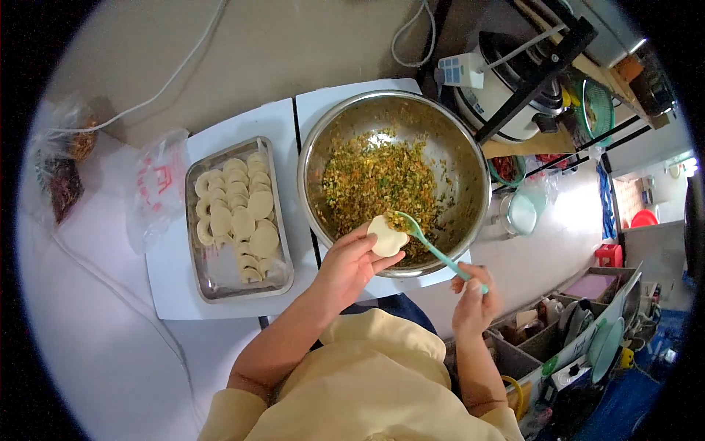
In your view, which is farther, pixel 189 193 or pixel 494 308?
pixel 494 308

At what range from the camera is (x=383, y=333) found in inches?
14.15

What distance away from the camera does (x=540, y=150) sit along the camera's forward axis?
17.94 inches

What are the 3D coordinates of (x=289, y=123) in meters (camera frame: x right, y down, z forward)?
(-0.171, -0.256, 0.498)

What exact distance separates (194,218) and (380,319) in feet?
1.581

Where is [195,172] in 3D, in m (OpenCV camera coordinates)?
(-0.415, -0.139, 0.451)

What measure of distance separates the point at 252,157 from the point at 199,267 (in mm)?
292

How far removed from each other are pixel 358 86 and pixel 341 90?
1.85 inches

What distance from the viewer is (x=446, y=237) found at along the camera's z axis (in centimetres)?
42.5

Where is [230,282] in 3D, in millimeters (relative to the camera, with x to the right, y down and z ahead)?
(-306, 130, 467)

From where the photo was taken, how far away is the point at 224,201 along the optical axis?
46.0cm

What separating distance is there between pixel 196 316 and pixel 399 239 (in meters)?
0.565

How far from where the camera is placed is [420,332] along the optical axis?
38.6cm

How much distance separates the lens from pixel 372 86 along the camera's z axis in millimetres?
526

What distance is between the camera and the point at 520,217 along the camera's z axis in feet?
3.824

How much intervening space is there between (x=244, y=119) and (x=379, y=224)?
1.545 feet

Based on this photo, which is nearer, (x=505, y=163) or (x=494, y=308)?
(x=505, y=163)

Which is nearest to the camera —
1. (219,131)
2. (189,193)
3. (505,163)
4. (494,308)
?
(189,193)

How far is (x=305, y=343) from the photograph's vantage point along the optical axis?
286 millimetres

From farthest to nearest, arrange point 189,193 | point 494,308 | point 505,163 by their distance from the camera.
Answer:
1. point 494,308
2. point 505,163
3. point 189,193

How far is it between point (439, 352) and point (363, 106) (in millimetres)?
509

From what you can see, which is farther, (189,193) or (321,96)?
(321,96)

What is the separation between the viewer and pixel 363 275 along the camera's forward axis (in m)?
0.307
